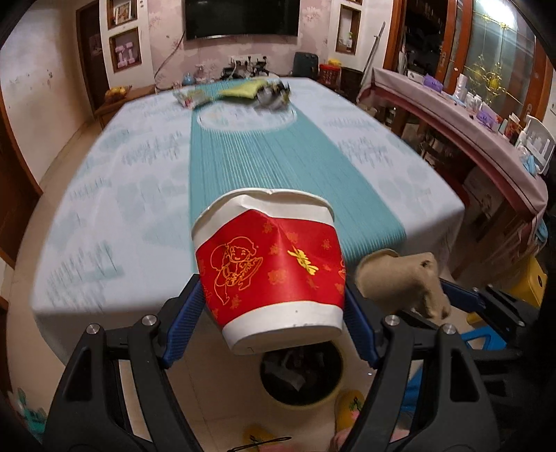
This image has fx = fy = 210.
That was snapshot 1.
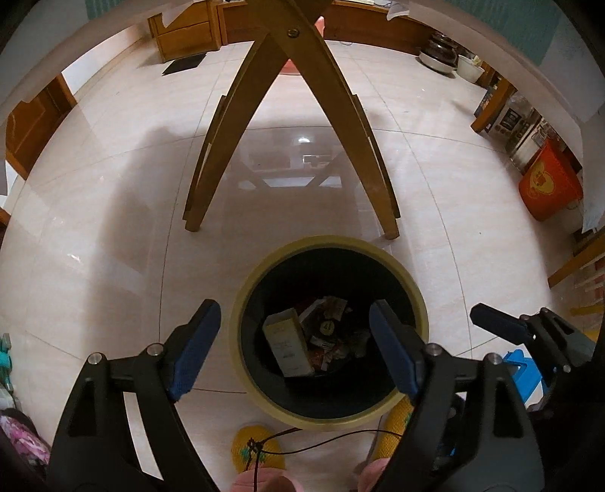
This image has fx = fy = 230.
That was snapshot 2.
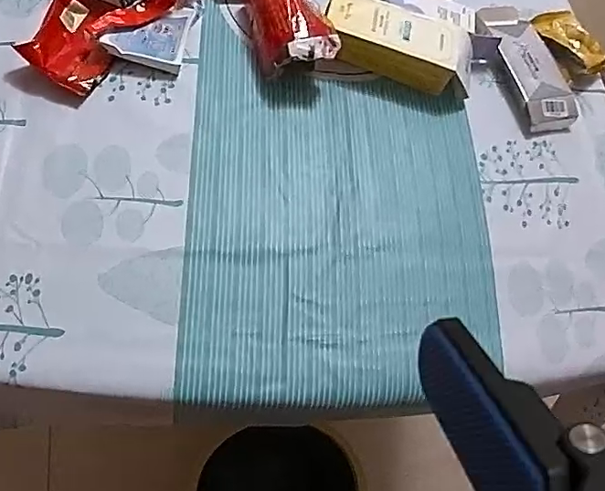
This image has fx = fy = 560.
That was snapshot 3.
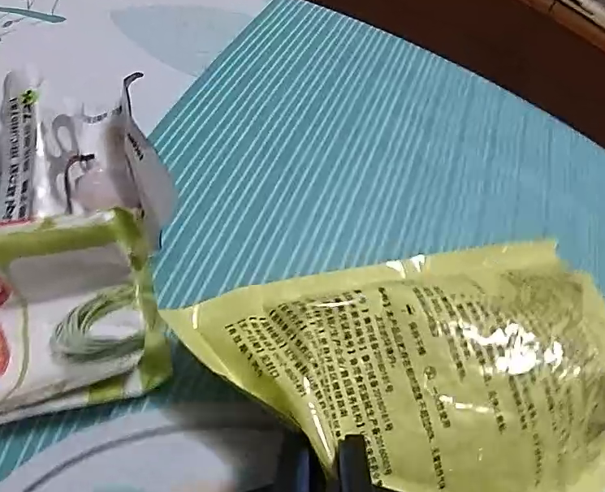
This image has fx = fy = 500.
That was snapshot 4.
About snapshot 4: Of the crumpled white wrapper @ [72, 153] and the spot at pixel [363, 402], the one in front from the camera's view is the spot at pixel [363, 402].
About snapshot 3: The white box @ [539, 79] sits 20.1 inches from the camera.
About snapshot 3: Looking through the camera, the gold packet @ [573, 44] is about 20.9 inches away.
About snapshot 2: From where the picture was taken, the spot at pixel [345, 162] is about 26.1 inches away.
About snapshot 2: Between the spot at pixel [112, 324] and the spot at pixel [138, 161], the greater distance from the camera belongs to the spot at pixel [138, 161].
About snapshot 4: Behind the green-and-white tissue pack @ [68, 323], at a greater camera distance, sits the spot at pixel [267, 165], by 1.8 inches.
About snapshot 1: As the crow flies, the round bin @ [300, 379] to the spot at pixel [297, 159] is 27.1 inches.
